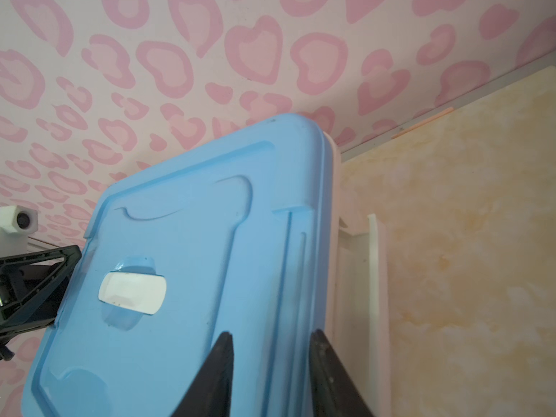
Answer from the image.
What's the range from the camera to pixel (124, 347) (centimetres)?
About 17.0 cm
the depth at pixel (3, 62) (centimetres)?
About 31.1 cm
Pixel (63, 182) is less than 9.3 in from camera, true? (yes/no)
No
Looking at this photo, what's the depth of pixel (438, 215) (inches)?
About 10.5 in
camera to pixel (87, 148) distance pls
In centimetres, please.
About 42.6 cm
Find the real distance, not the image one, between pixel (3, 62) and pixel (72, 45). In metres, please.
About 0.115 m
